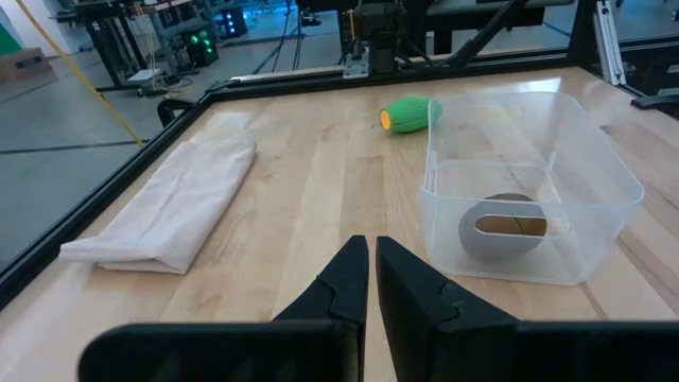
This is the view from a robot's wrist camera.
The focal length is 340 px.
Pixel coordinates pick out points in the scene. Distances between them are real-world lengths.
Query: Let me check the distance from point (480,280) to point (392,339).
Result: 20.9 centimeters
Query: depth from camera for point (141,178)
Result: 48.1 centimeters
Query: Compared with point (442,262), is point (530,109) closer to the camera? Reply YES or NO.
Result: NO
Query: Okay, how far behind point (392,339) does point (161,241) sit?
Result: 24.2 centimeters
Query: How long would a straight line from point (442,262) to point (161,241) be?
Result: 26.1 centimeters
